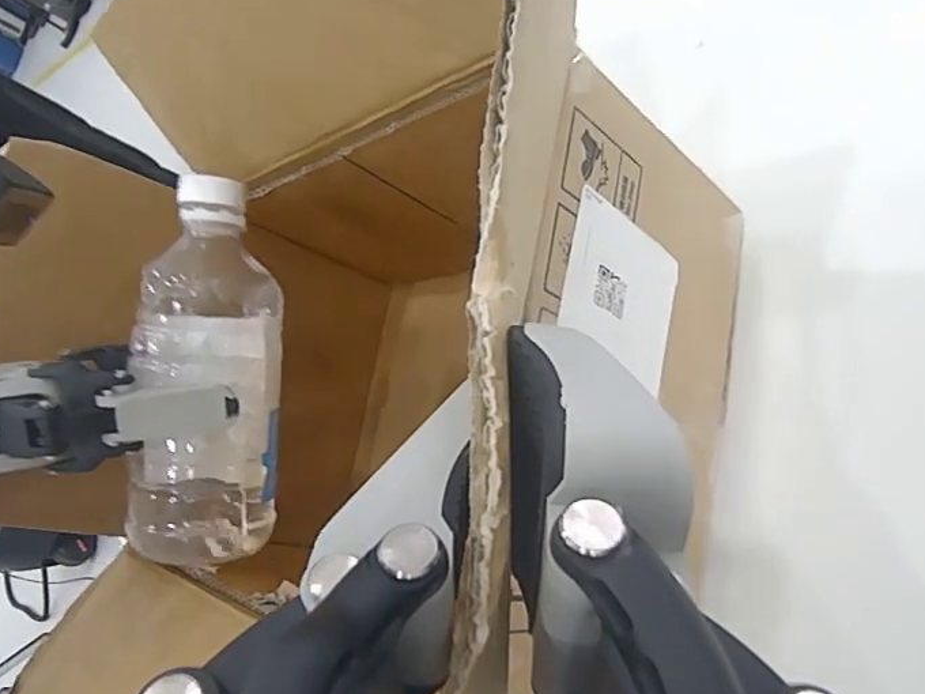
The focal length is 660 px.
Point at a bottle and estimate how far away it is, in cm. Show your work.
Pixel: (202, 501)
Opposite edges: (198, 567), (211, 175)
Span in the image = sqrt((211 - 198)^2 + (567 - 175)^2) = 392 px
Physical span ≈ 18.4 cm
Depth = focal length * physical span / span in the image = 660 * 18.4 / 392 = 31.0 cm
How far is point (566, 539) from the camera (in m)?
0.080
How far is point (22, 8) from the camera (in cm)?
450.8
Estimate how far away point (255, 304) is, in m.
0.313
